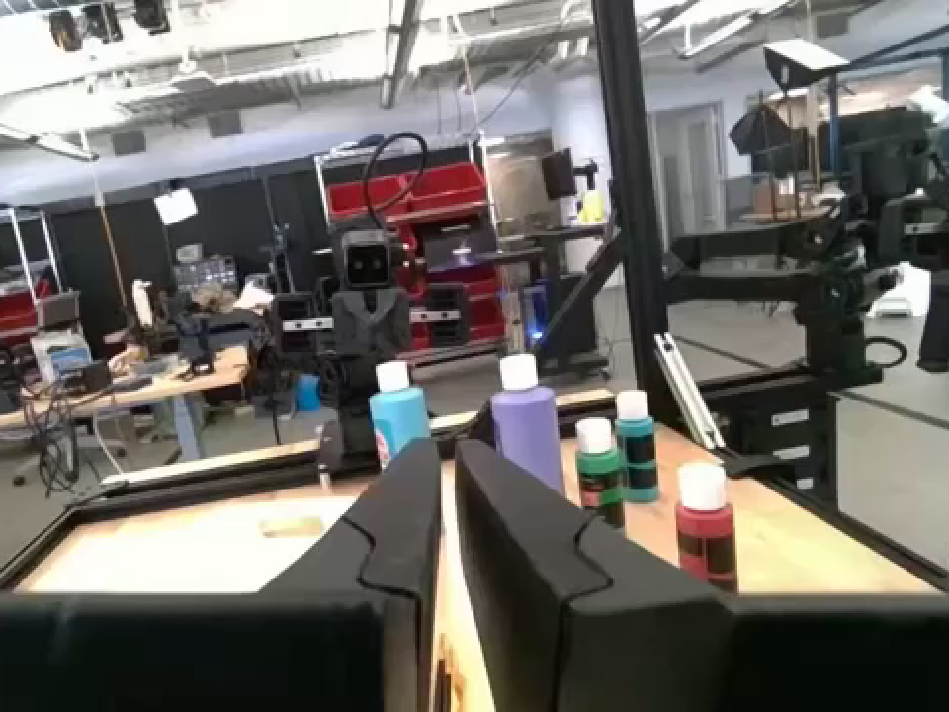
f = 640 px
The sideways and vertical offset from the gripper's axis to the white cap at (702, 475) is 18.4 cm to the right and 14.6 cm down.
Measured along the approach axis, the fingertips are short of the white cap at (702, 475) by 25.3 cm.
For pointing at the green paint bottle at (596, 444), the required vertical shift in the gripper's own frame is down.
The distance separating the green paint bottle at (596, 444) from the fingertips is 43.9 cm.
